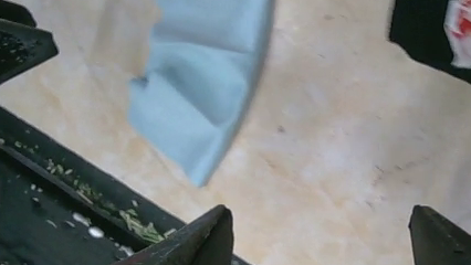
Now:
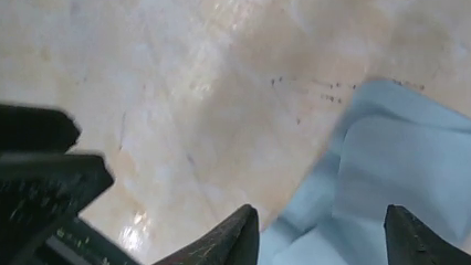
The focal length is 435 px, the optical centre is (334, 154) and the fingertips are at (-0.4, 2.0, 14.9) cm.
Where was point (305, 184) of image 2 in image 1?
[151, 45]
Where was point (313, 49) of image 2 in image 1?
out of view
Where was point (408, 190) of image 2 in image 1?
[216, 27]
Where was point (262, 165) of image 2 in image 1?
[123, 38]
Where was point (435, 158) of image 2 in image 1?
out of view
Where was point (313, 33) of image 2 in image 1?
out of view
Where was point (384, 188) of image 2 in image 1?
[199, 30]
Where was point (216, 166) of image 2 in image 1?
[96, 48]
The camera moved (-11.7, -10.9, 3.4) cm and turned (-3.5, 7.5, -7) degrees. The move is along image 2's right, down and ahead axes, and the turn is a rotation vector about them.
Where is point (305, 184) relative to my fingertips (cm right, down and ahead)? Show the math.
Same point in image 1: (151, 45)
Lens distortion: small
With the camera's turn undone = (151, 45) rotated by (3.5, -7.5, 7) degrees = (93, -19)
Disparity in x = 93 - 305 = -212 px
Pixels from centre = 93 - 334 = -241 px
Depth = (focal length * move right - pixels from centre * move ahead) / disparity = (435 * (-11.7) - (-241) * 3.4) / (-212) = (-5089.5 - (-819.4)) / (-212) = -4270.1 / (-212) = 20.1 cm
Right of the camera = (x - centre x) * depth / focal length = (305 - 334) * 20.1 / 435 = -1.3 cm
Down from the camera = (y - centre y) * depth / focal length = (184 - 154) * 20.1 / 435 = 1.4 cm
Offset = (right, down, depth) - fingertips = (-1.3, 1.4, 20.1) - (-0.4, 2.0, 14.9) = (-0.9, -0.6, 5.2) cm
Would the fingertips close on that exact spot? no
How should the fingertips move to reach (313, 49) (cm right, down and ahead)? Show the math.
Same point in image 1: out of view, so can't triangulate
Depth ~ 19.0 cm
Right of the camera = (x - centre x) * depth / focal length = (313 - 334) * 19.0 / 435 = -0.9 cm
Down from the camera = (y - centre y) * depth / focal length = (49 - 154) * 19.0 / 435 = -4.6 cm
Offset = (right, down, depth) - fingertips = (-0.9, -4.6, 19.0) - (-0.4, 2.0, 14.9) = (-0.5, -6.6, 4.1) cm
Would the fingertips close on that exact spot? no
